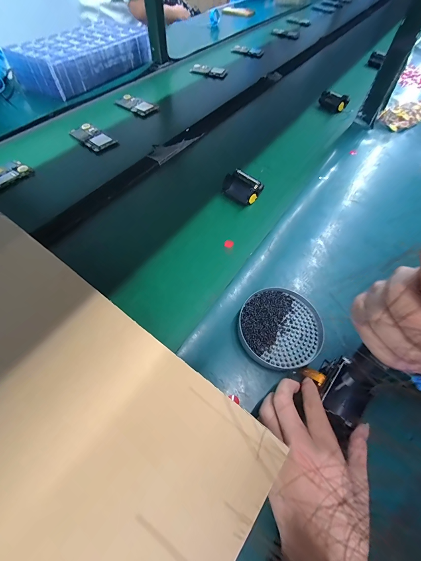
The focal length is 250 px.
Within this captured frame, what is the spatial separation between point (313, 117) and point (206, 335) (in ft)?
2.318

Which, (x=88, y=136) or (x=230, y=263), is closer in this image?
(x=230, y=263)

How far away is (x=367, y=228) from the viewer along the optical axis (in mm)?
474

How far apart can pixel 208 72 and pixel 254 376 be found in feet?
3.255

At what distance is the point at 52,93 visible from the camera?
683mm

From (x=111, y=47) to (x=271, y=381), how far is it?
1021 mm

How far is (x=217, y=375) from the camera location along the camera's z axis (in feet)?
1.042

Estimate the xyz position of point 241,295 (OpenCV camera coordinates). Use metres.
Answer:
(0.047, 0.023, 0.371)

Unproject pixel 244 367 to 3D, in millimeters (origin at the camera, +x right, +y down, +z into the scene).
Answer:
(45, 115, 328)

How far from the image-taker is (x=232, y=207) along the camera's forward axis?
0.499m

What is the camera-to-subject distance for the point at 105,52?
29.42 inches

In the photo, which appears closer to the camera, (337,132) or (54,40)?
(337,132)

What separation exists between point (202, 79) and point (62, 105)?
473 millimetres

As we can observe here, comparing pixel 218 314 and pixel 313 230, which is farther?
pixel 313 230

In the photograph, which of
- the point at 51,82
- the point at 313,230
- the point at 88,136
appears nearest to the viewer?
the point at 313,230

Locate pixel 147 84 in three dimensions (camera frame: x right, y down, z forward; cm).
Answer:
(-21.9, -68.6, 86.7)

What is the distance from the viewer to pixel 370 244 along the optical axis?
453mm

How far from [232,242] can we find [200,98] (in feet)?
2.538

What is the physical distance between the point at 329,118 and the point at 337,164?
21.4 cm

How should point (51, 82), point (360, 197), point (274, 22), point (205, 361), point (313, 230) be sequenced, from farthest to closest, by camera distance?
point (274, 22), point (51, 82), point (360, 197), point (313, 230), point (205, 361)

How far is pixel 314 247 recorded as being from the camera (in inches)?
17.20

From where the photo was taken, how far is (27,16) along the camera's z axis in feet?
3.679

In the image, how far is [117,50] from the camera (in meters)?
0.771
